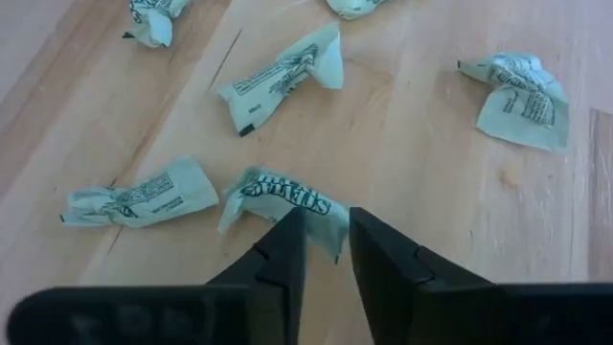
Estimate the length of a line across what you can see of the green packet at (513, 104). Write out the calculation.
True size ≈ 4.0 cm
Edges: (513, 53), (513, 142)
Apparent size = 142 - 53 = 89 px
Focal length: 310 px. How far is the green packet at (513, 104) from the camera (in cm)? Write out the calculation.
Depth = focal length * true size / apparent size = 310 * 4.0 / 89 = 13.9 cm
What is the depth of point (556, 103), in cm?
12.5
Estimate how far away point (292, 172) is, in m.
0.125
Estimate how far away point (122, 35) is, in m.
0.134
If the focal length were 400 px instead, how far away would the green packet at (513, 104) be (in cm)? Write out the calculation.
Depth = focal length * true size / apparent size = 400 * 4.0 / 89 = 18.0 cm
